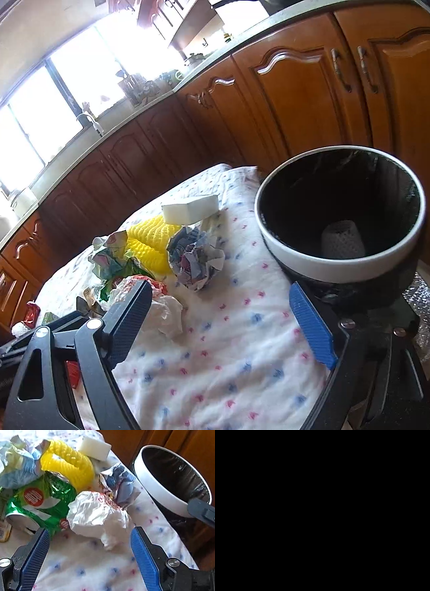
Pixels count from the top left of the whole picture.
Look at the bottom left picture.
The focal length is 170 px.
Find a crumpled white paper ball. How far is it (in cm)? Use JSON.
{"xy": [96, 516], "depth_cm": 15.5}
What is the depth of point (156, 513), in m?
0.255
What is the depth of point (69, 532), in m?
0.204
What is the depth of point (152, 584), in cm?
7.0
